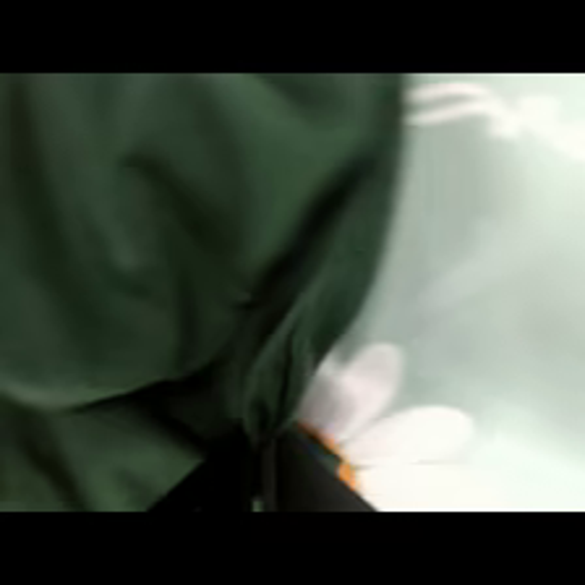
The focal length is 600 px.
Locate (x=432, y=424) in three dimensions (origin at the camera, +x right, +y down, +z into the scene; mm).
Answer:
(50, 28, 167)

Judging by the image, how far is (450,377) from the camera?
0.516 ft

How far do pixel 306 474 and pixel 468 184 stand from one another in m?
0.08

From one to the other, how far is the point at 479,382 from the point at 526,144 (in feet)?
0.20

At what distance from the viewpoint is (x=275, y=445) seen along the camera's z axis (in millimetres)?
175

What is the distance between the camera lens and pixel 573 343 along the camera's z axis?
13.4cm

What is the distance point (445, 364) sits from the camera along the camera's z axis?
0.16m

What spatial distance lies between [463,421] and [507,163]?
6.9cm

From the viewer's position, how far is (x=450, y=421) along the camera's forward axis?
6.41 inches

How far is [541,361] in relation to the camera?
140mm

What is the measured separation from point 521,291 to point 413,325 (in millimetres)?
30

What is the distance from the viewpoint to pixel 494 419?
0.506 ft

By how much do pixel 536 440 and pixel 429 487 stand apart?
3.7 cm

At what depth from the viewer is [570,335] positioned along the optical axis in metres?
0.13

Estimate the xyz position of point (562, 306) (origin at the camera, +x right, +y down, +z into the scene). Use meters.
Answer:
(0.068, -0.004, 0.132)

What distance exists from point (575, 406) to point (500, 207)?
5.0 cm

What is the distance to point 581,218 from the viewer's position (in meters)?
0.12

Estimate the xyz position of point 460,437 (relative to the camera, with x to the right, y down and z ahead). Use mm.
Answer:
(56, 31, 163)
